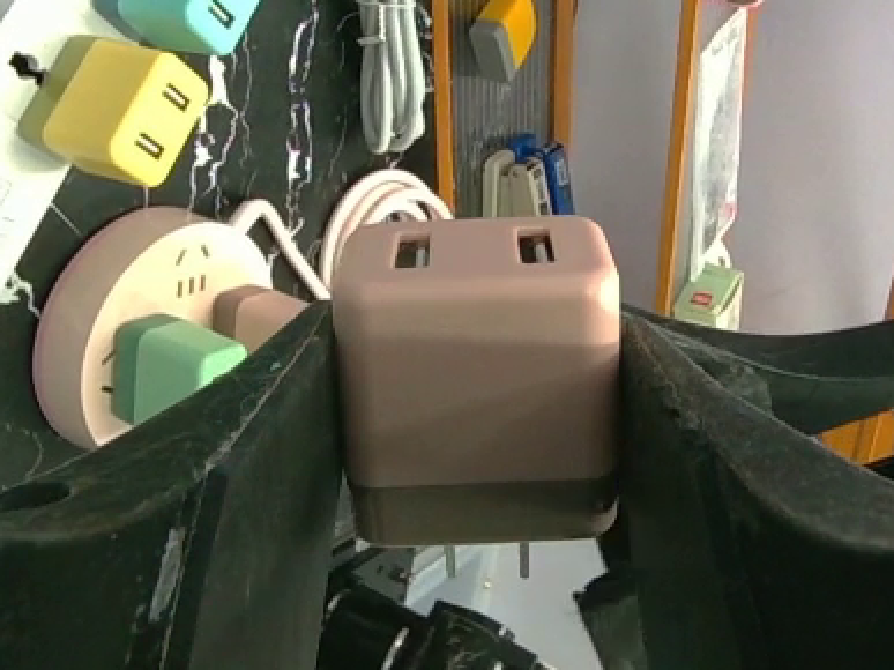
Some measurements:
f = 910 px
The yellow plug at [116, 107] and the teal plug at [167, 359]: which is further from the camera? teal plug
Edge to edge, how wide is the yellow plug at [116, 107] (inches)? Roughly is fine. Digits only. 2
